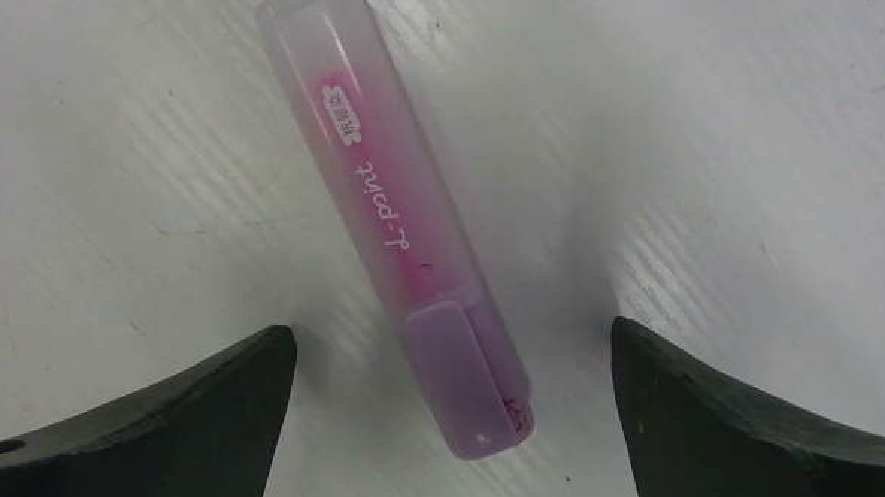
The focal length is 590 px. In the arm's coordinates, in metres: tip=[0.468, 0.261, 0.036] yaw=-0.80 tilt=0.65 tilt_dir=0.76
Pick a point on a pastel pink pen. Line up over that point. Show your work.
Pastel pink pen: at (382, 203)
Going straight down, the gripper lands at: (450, 333)
Offset right in the image ≈ -0.014 m
Offset up in the image ≈ 0.034 m
Image right, in the arm's axes = (cos(yaw), sin(yaw)) = (cos(-0.80), sin(-0.80)) = (0.697, -0.717)
Image up, in the arm's axes = (-sin(yaw), cos(yaw)) = (0.717, 0.697)
Move = offset right × image right + offset up × image up = -0.014 × (0.697, -0.717) + 0.034 × (0.717, 0.697) = (0.015, 0.034) m
Target = tip + move = (0.468, 0.261) + (0.015, 0.034) = (0.483, 0.295) m
Length of the move = √(0.015² + 0.034²) = 0.037 m
Lined up before moving (within 0.02 m)? 0.037 ≥ 0.02, so no
